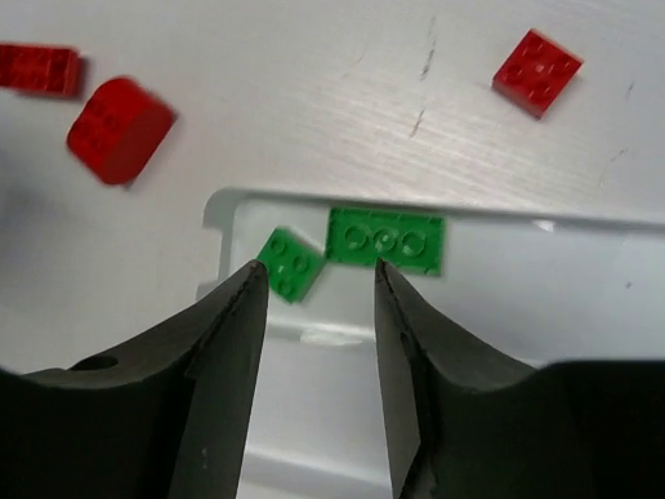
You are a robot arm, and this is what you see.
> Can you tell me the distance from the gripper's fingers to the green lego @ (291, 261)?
Roughly 13.1 centimeters.
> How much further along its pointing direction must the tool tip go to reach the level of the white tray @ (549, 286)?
Roughly 5.6 centimeters.
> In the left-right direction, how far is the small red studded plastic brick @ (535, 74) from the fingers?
Right: 10.2 centimeters.
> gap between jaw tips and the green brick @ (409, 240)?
Roughly 13.3 centimeters.
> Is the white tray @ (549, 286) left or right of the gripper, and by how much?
Right: 11.4 centimeters.
